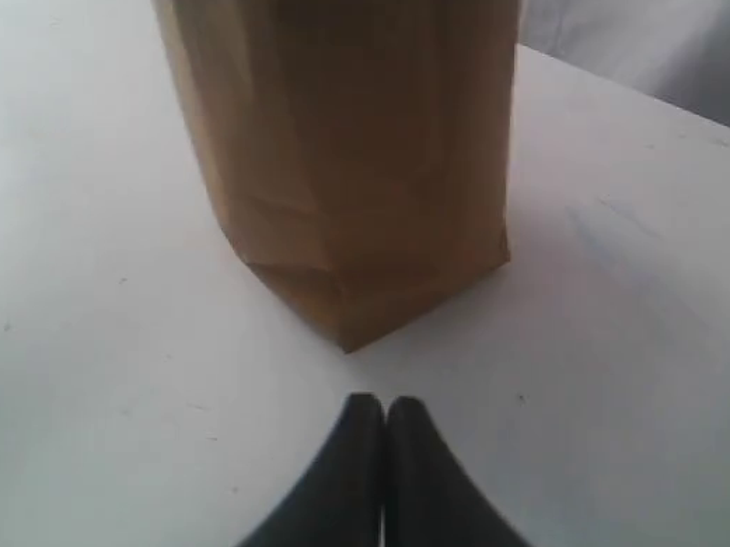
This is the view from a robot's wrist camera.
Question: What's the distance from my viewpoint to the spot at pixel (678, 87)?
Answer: Approx. 71.5 cm.

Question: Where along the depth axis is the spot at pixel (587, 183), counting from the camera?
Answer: Approx. 56.1 cm.

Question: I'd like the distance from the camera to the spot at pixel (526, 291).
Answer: Approx. 48.5 cm.

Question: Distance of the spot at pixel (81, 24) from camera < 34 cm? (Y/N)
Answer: N.

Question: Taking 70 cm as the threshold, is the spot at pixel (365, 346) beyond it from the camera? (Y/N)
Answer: N.

